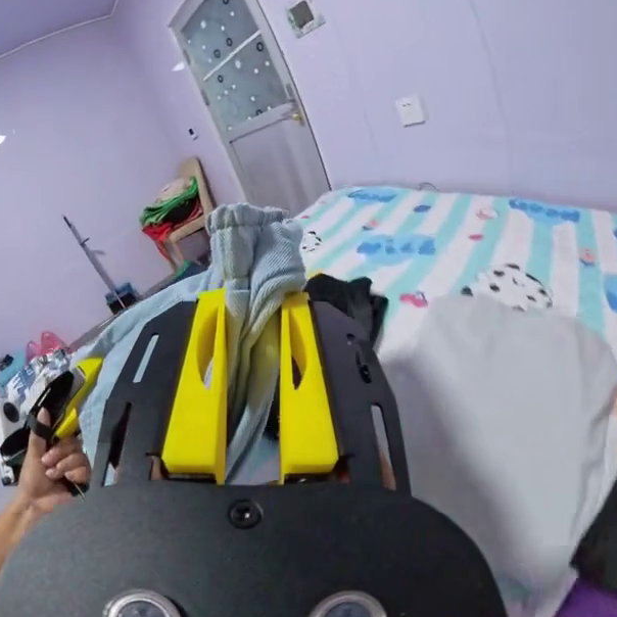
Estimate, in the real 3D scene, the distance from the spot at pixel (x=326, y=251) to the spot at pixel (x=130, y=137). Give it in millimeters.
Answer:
2191 mm.
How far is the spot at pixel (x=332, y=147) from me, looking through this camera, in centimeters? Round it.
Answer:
119 cm.
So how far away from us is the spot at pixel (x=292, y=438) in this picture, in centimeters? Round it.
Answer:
7 cm.
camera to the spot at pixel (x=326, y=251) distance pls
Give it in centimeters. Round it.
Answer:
85 cm.
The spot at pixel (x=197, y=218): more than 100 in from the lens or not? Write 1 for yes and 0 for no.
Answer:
0
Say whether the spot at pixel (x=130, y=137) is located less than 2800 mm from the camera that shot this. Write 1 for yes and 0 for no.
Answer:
1
